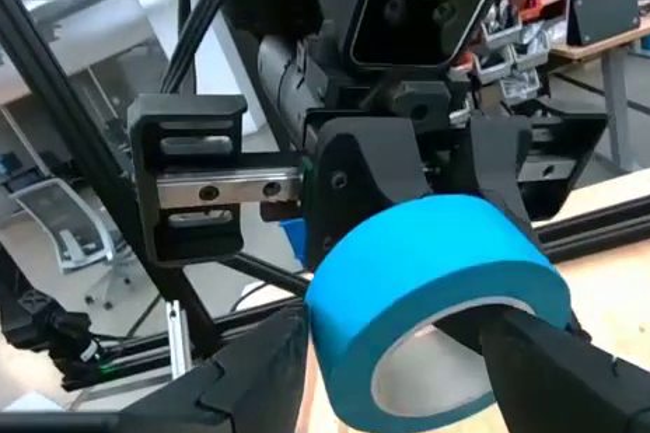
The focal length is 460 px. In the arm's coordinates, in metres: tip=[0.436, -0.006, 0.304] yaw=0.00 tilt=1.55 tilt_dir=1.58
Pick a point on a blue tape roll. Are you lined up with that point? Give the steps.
Blue tape roll: at (436, 258)
Going straight down, the gripper lands at: (393, 318)
Gap right in the image ≈ 0.014 m
Gap up in the image ≈ -0.012 m, ignoring height (the point only appears above the landing spot because of the viewpoint)
Image right, in the arm's axes = (cos(yaw), sin(yaw)) = (cos(0.00), sin(0.00)) = (1.000, 0.000)
Image up, in the arm's axes = (-sin(yaw), cos(yaw)) = (0.000, 1.000)
Move = gap right * image right + gap up * image up = 0.014 * (1.000, 0.000) + (-0.012) * (0.000, 1.000) = (0.014, -0.012) m
Target = tip + move = (0.436, -0.006) + (0.014, -0.012) = (0.450, -0.018) m
Distance to move = sqrt(0.014^2 + (-0.012)^2) = 0.018 m
Lined up (within 0.02 m)? 0.018 < 0.02, so yes
